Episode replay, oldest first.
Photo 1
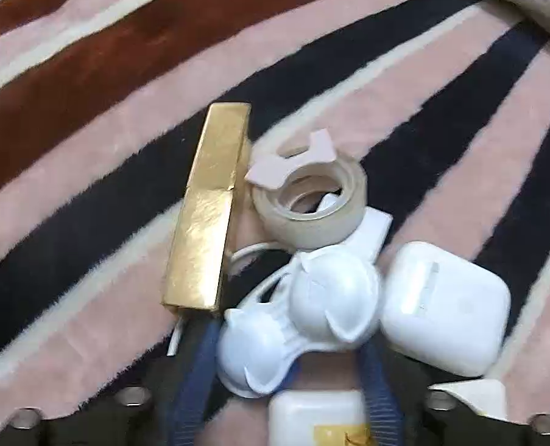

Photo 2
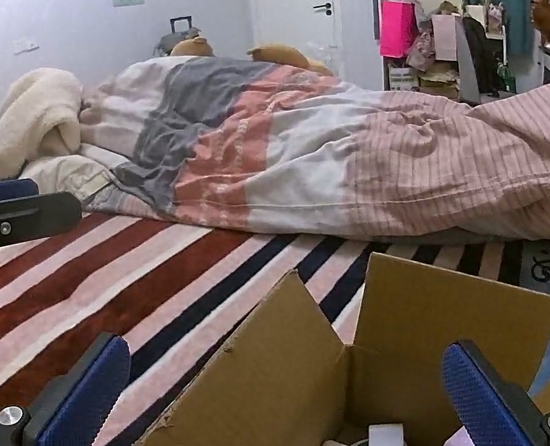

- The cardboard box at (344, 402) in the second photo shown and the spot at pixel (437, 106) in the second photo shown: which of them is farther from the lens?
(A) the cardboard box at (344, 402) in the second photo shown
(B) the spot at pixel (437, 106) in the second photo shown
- B
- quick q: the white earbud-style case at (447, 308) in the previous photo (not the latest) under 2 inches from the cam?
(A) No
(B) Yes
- A
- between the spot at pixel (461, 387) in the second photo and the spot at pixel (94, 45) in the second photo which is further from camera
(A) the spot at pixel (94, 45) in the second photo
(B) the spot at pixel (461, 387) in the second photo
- A
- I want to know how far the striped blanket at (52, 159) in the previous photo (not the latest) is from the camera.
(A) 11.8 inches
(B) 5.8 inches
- B
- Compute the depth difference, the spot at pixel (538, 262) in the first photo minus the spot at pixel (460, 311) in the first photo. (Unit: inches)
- 1.0 inches
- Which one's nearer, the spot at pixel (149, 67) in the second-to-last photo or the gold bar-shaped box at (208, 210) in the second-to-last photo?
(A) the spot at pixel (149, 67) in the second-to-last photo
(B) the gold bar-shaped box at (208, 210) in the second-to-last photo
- B
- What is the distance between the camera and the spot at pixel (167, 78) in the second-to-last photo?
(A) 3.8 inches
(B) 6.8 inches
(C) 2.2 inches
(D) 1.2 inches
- B
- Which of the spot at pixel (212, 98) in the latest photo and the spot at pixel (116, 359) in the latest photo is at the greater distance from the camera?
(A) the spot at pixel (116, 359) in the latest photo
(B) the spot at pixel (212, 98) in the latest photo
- B
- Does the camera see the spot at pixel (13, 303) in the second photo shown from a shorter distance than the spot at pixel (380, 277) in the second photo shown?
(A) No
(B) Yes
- A
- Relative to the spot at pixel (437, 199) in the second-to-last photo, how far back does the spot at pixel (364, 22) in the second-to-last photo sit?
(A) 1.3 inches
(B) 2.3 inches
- B
